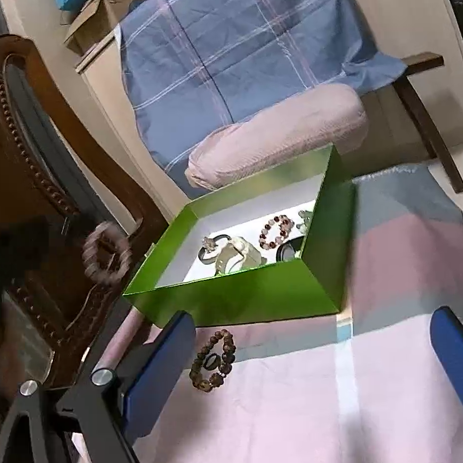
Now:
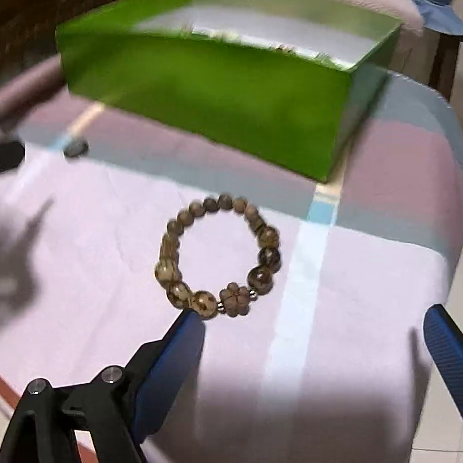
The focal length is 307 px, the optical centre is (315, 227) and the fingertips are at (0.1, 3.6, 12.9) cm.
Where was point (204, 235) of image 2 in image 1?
[282, 378]
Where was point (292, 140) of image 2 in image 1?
[305, 301]
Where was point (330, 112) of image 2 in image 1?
[308, 278]
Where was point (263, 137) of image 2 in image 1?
[289, 308]
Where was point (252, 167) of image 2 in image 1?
[295, 326]
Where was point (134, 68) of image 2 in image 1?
[188, 299]
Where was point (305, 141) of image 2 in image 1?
[311, 298]
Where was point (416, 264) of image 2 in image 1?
[413, 331]
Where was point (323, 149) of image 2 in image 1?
[321, 297]
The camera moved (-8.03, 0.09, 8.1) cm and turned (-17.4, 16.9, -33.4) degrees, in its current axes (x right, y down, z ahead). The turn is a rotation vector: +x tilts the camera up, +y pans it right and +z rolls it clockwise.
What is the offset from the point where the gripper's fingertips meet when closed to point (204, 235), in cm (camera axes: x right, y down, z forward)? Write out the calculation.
Same point in image 1: (282, 378)
Lens distortion: too large to triangulate
Depth by eye ~ 14.8 cm
Right of the camera ~ -5.6 cm
Down from the camera ~ 0.4 cm
From the fingertips = (right, down, depth) - fingertips = (-5.6, 0.4, 14.8) - (0.1, 3.6, 12.9) = (-5.7, -3.2, 1.9) cm
If I closed now, would that point be between the fingertips? no
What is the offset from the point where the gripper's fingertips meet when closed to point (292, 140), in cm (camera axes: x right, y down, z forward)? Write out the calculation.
Same point in image 1: (305, 301)
Lens distortion: small
Corrected for the turn = (305, 301) rotated by (17.4, -16.9, 33.4) degrees = (202, 167)
Parallax in x = 202 - 292 = -90 px
Pixels from centre = 202 - 315 = -113 px
Depth = (focal length * move right - pixels from centre * move ahead) / parallax = (307 * (-8.03) - (-113) * 8.1) / (-90) = (-2465.21 - (-915.3)) / (-90) = -1549.91 / (-90) = 17.2 cm
Right of the camera = (x - centre x) * depth / focal length = (292 - 315) * 17.2 / 307 = -1.3 cm
Down from the camera = (y - centre y) * depth / focal length = (140 - 227) * 17.2 / 307 = -4.9 cm
From the fingertips = (right, down, depth) - fingertips = (-1.3, -4.9, 17.2) - (0.1, 3.6, 12.9) = (-1.4, -8.5, 4.3) cm
If I closed now, would that point be between the fingertips? no
